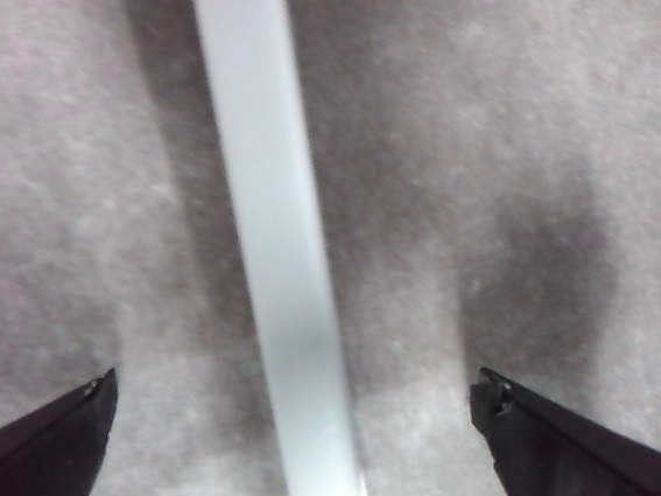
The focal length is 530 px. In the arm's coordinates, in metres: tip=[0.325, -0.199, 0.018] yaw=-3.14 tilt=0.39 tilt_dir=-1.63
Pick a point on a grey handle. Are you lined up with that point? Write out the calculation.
Grey handle: pixel (282, 293)
Where the gripper would land: (297, 388)
Gap right in the picture ≈ -0.003 m
Gap up in the picture ≈ 0.023 m
Picture right, in the arm's axes = (cos(yaw), sin(yaw)) = (cos(-3.14), sin(-3.14)) = (-1.000, -0.002)
Picture up, in the arm's axes = (-sin(yaw), cos(yaw)) = (0.002, -1.000)
Move = gap right × picture right + gap up × picture up = -0.003 × (-1.000, -0.002) + 0.023 × (0.002, -1.000) = (0.003, -0.023) m
Goal = tip + move = (0.325, -0.199) + (0.003, -0.023) = (0.328, -0.222) m
Distance to move = √(0.003² + (-0.023)²) = 0.023 m
Lined up (within 0.02 m)? 0.023 ≥ 0.02, so no
